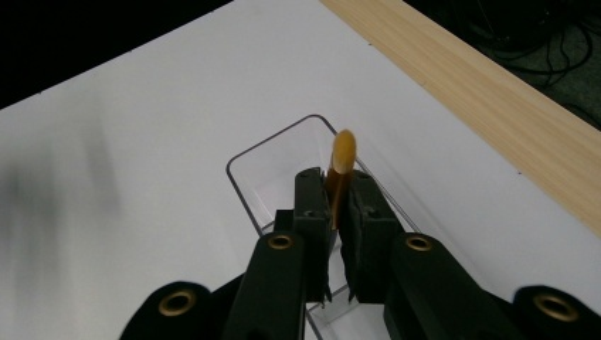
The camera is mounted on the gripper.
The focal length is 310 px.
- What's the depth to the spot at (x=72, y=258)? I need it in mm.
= 275
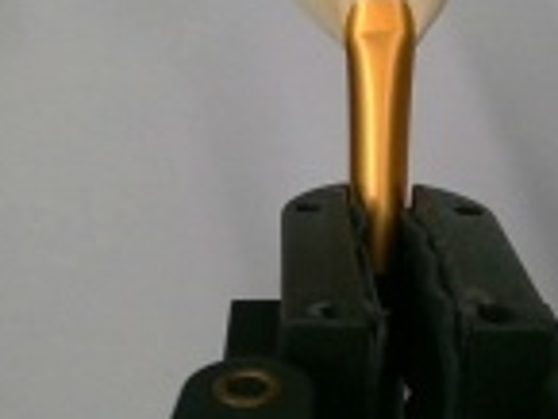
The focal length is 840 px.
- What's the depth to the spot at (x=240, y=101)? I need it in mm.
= 201
